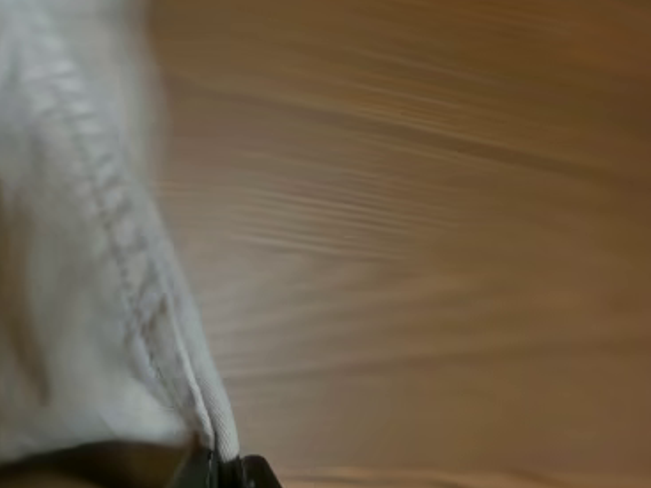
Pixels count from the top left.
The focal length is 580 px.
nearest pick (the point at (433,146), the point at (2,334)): The point at (2,334).
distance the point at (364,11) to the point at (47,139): 0.215 meters.
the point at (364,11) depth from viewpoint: 0.380 meters.
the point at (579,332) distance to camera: 0.417 meters.
